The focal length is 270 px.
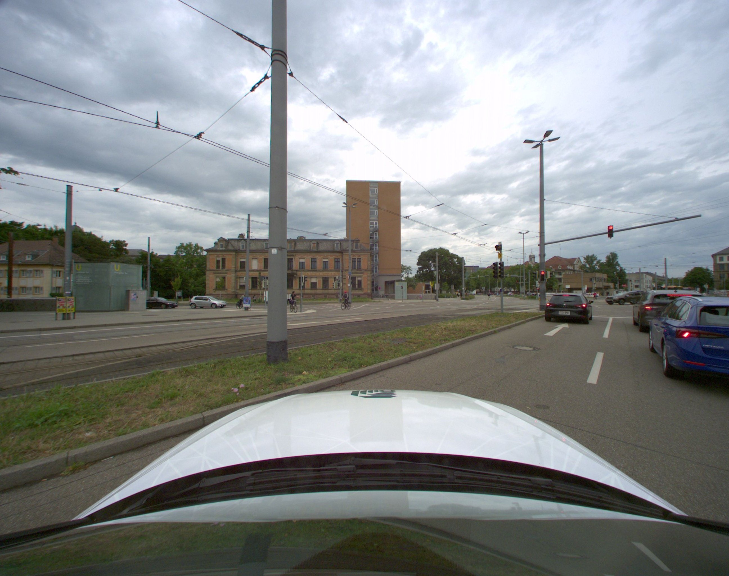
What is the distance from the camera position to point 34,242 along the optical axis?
56.3 m

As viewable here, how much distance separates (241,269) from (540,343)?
61995 millimetres

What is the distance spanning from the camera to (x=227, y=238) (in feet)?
205

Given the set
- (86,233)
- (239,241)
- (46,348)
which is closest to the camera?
(46,348)

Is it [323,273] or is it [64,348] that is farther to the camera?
[323,273]

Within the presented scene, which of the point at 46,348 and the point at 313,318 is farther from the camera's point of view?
the point at 313,318

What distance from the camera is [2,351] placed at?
7069 mm

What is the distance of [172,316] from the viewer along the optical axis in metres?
17.6

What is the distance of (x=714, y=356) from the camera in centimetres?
395

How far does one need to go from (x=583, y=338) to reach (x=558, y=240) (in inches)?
772

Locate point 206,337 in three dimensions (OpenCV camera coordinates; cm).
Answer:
(-544, 167, 908)

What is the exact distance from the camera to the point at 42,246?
182 feet

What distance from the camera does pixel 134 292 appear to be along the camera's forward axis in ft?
77.5

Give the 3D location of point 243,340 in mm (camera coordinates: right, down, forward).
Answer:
(-3958, 1688, 8575)

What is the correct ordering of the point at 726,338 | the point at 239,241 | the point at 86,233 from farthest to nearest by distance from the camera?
the point at 86,233, the point at 239,241, the point at 726,338

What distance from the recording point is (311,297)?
199ft

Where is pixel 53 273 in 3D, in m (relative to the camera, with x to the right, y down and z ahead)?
(-61.05, -2.48, 52.73)

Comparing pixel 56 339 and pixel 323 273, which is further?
pixel 323 273

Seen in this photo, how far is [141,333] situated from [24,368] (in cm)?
557

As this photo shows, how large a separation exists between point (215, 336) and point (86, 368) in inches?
142

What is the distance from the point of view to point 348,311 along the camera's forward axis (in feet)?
76.8

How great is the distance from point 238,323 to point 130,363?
8228mm

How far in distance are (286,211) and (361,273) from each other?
5510cm
